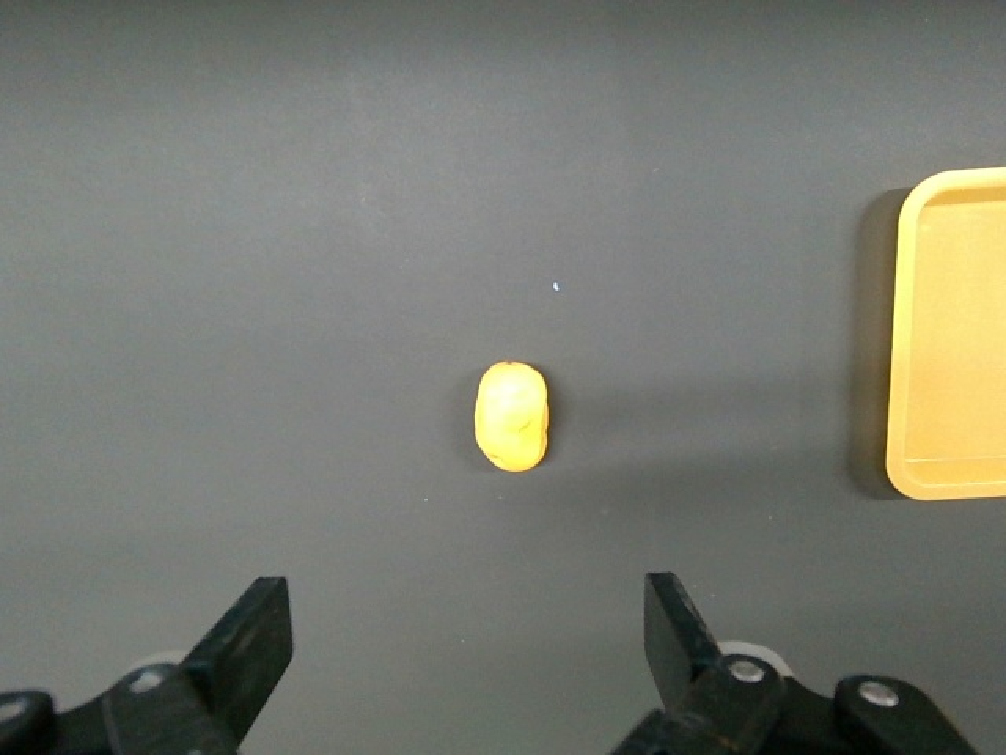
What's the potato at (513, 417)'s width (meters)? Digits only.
0.061

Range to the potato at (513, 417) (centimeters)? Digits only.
47.5

